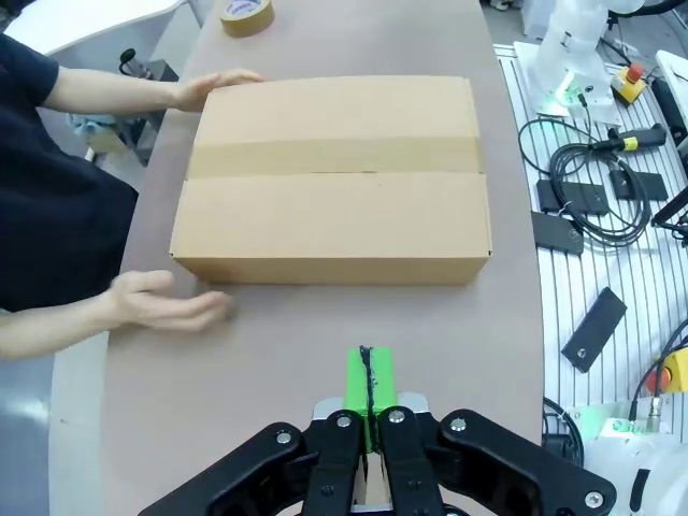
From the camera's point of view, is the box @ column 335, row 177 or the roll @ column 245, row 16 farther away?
The roll
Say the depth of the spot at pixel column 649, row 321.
55.7 cm
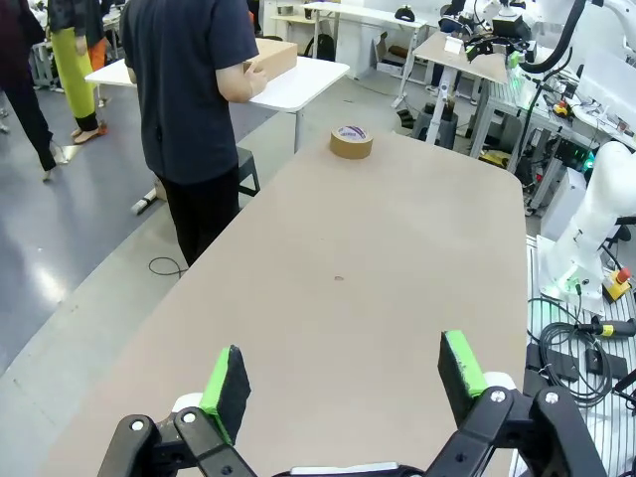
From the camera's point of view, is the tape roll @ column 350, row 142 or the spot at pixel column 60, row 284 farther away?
The spot at pixel column 60, row 284
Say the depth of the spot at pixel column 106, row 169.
228.1 cm
